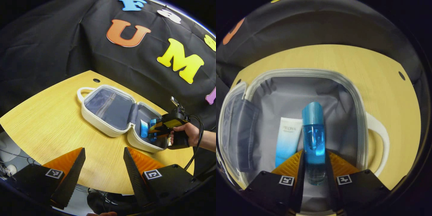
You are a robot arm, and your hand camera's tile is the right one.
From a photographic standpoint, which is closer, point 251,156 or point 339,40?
point 251,156

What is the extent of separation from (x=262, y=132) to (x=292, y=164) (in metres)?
0.136

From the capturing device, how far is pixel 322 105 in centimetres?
19.7

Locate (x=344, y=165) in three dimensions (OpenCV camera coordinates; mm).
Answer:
(28, 84, 98)

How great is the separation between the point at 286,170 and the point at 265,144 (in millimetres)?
132

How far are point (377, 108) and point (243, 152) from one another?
0.335 m

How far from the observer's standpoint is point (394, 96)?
215 mm

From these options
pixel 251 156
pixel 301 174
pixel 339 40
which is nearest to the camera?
pixel 301 174

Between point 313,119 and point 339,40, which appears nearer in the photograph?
point 313,119

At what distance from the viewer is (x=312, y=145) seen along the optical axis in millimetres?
143

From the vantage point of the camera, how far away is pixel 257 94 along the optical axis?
191 mm

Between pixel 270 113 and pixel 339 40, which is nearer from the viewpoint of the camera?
pixel 270 113

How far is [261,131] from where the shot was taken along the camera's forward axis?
18.6 cm

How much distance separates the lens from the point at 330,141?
6.65 inches

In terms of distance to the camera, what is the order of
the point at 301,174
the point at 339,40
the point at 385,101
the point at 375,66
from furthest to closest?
1. the point at 339,40
2. the point at 375,66
3. the point at 385,101
4. the point at 301,174

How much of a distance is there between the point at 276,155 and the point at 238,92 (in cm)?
27.9

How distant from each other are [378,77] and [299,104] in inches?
9.99

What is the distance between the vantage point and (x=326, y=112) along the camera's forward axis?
18.9 cm

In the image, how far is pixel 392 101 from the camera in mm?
209

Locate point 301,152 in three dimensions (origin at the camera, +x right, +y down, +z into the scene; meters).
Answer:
(-0.038, 0.091, 0.146)

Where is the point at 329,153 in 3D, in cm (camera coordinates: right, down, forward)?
(1.1, 8.6, 13.9)

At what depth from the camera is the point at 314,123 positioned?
0.150 meters

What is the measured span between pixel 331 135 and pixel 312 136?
0.043m
